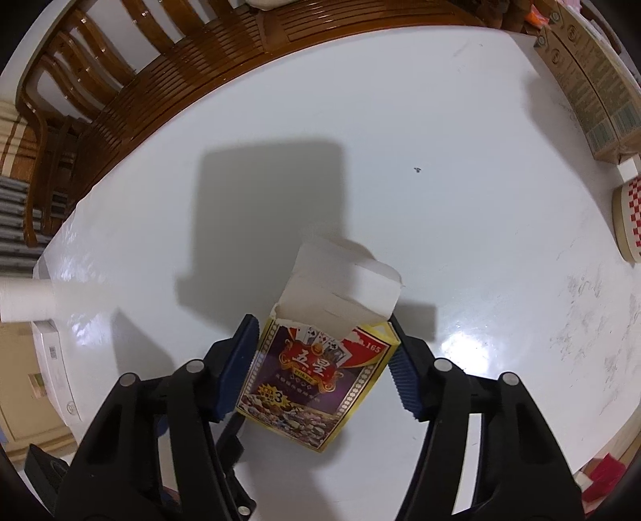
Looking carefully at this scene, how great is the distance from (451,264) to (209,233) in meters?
0.158

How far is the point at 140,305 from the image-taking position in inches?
6.86

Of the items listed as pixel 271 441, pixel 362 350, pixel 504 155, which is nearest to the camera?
pixel 362 350

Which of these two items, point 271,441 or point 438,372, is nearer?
point 438,372

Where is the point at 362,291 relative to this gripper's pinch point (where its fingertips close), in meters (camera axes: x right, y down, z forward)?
(0.017, -0.022, -0.023)

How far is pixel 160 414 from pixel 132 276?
175 millimetres

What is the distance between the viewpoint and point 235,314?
15.3cm

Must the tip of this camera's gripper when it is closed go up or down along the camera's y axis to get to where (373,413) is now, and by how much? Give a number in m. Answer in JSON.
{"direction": "down", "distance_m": 0.061}

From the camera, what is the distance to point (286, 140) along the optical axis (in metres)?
0.153

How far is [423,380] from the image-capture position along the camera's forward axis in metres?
0.073

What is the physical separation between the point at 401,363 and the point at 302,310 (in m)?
0.048

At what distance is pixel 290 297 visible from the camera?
10.7 centimetres

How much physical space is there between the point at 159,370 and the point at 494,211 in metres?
0.284

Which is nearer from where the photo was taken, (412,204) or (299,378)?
(299,378)

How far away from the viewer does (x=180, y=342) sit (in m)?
0.162

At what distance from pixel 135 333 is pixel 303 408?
0.181 metres

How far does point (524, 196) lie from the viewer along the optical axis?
0.117m

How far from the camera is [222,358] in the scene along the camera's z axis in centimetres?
8.1

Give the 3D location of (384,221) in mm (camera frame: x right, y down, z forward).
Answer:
(36, -21, 137)

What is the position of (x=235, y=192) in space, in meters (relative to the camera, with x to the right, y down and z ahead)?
(-0.058, -0.045, 0.159)

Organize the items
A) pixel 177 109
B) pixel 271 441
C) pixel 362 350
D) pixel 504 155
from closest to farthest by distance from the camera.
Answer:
pixel 362 350, pixel 504 155, pixel 271 441, pixel 177 109

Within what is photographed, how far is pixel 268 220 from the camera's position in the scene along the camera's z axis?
152mm

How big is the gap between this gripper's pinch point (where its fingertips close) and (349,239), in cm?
5.0

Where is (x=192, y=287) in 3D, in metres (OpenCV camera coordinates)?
(-0.093, 0.022, 0.162)

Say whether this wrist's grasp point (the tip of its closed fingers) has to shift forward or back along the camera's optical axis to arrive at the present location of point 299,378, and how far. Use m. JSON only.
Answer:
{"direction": "back", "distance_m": 0.028}

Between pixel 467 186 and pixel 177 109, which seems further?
pixel 177 109

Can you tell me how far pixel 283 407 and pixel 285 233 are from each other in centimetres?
9.8
